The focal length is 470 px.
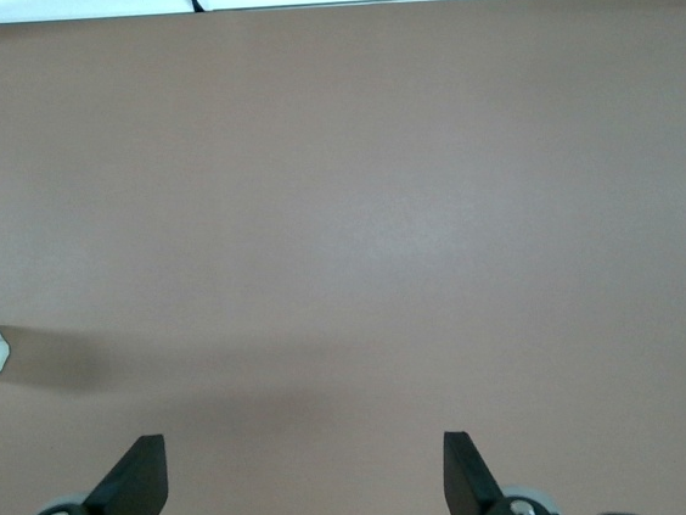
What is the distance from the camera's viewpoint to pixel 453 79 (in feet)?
2.088

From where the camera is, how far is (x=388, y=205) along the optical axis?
0.627 m

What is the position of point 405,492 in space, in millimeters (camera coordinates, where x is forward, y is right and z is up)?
(607, 82, -308)

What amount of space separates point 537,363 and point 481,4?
487mm

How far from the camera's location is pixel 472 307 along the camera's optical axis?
2.032 feet

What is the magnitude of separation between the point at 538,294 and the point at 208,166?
46.9cm

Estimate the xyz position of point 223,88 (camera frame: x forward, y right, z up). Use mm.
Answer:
(638, -162, 228)

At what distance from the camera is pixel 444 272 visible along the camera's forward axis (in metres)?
0.622

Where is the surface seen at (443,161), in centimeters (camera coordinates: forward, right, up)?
(63.0, 13.3, 12.7)

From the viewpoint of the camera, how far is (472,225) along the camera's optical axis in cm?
62.5

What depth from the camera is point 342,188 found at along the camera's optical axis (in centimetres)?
62.8

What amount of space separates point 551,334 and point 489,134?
276mm

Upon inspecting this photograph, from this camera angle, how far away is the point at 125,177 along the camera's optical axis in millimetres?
631

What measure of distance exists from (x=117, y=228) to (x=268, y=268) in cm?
21.2

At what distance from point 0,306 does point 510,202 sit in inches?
27.49

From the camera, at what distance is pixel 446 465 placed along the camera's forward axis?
145 mm

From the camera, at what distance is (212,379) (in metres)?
0.616

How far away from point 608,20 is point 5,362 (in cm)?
93.4
